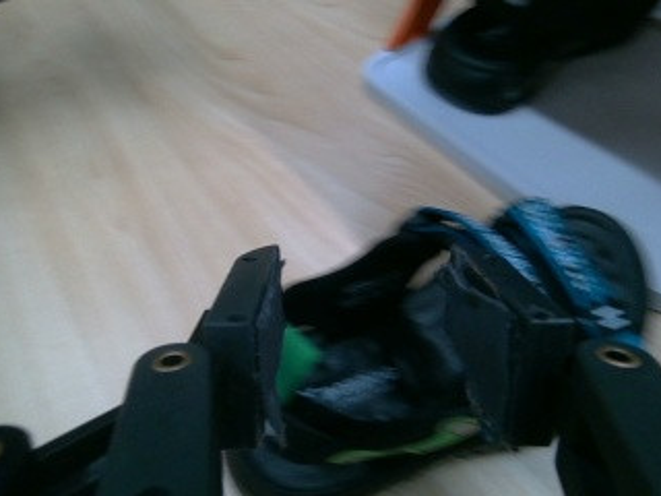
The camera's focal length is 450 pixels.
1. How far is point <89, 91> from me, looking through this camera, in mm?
329 millimeters
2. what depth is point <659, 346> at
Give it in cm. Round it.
20 centimeters
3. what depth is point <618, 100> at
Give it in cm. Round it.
28 centimeters
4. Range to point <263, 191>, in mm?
265 millimeters
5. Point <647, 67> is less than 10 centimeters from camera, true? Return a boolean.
false
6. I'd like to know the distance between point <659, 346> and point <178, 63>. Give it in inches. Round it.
14 inches
